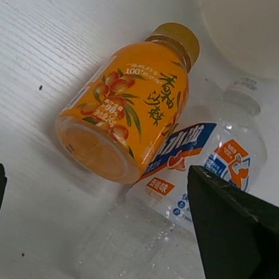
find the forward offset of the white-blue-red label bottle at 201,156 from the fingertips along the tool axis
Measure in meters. 0.046 meters.
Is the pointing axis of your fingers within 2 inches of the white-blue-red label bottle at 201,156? no
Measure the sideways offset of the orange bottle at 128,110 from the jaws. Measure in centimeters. Looks like 1.8 centimeters right.
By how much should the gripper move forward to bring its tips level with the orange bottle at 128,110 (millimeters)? The orange bottle at 128,110 is 47 millimeters ahead.
